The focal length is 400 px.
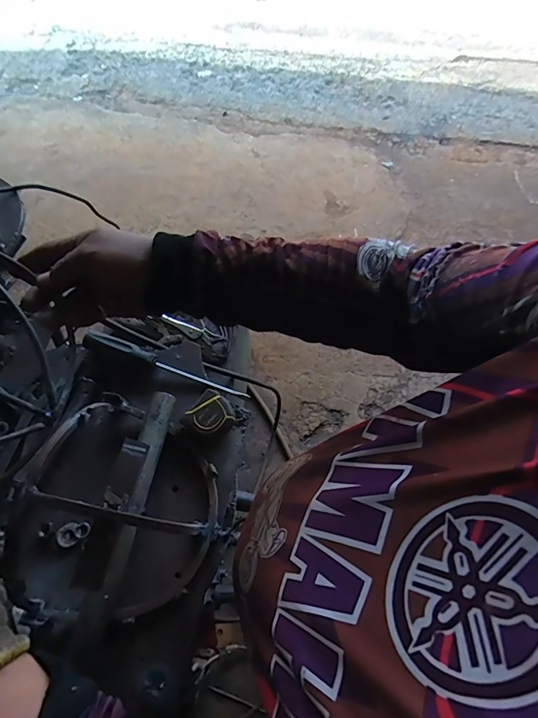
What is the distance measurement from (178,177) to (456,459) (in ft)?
6.799

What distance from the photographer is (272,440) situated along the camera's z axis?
136.1 cm

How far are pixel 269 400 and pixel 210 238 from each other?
1.081m

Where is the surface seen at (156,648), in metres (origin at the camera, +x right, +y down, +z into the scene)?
(-0.125, 0.321, 0.447)

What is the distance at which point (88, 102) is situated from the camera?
2326mm

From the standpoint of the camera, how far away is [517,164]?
7.307ft

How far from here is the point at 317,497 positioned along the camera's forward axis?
314 mm

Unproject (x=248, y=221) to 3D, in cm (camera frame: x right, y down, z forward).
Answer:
(-9.1, -60.5, 177.8)

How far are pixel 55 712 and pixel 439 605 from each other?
0.797ft

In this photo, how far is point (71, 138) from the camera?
6.876ft

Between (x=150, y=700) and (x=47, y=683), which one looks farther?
(x=150, y=700)

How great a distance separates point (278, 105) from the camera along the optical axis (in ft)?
7.553

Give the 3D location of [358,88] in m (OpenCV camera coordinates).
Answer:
(0.530, -1.602, 2.386)

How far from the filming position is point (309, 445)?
137.0 centimetres

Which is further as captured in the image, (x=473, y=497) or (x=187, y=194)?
(x=187, y=194)

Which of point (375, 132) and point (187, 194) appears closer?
point (187, 194)

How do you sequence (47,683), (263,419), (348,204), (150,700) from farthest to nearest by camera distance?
(348,204) → (263,419) → (150,700) → (47,683)

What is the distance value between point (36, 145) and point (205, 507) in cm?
231.8

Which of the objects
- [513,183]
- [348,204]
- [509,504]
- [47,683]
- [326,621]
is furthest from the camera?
[513,183]

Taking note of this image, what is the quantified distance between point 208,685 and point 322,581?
43.60 inches

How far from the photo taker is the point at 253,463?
1.326m

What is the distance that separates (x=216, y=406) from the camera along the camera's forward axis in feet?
1.685

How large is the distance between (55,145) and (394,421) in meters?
2.386
